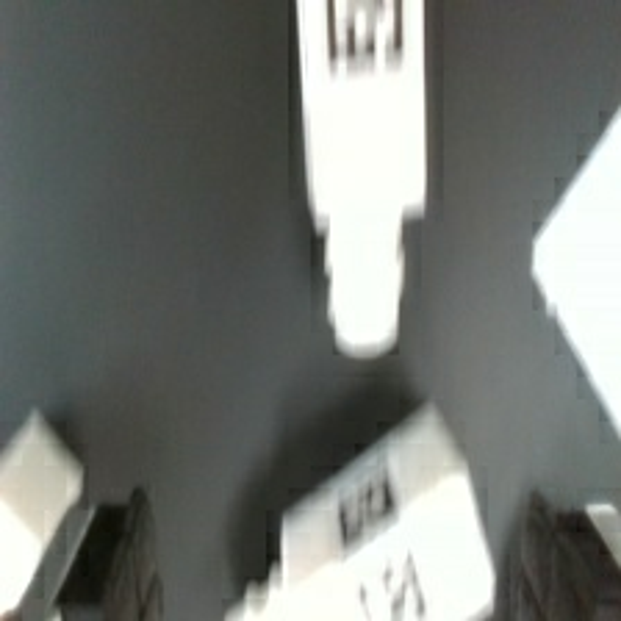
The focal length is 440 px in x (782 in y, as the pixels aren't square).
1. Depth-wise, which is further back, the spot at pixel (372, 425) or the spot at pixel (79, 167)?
The spot at pixel (372, 425), I'd say.
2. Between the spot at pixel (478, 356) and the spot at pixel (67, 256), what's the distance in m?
Around 0.148 m.
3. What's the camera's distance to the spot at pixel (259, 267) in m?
The depth is 0.155 m.
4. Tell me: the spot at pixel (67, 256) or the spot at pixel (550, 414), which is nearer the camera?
The nearer one is the spot at pixel (67, 256).
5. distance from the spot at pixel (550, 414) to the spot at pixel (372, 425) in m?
They're about 0.071 m apart.
